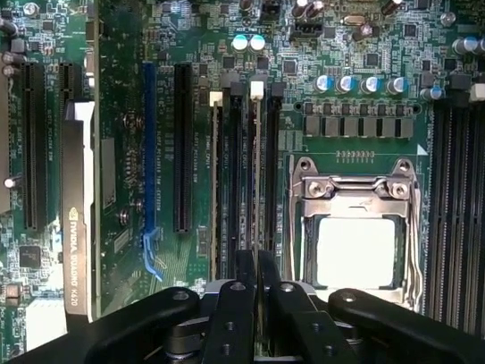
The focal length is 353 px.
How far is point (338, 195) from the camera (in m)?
0.192
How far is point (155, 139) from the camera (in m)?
0.194
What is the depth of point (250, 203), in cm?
19.4
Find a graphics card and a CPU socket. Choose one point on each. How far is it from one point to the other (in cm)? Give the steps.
Graphics card: at (77, 211), depth ≈ 12.7 cm
CPU socket: at (358, 238), depth ≈ 19.2 cm
Gap across the image ≈ 12.9 cm
Depth gap = 19.2 - 12.7 = 6.5 cm
Total distance = sqrt(gap across the image^2 + depth gap^2) = sqrt(12.9^2 + 6.5^2) = 14.4 cm
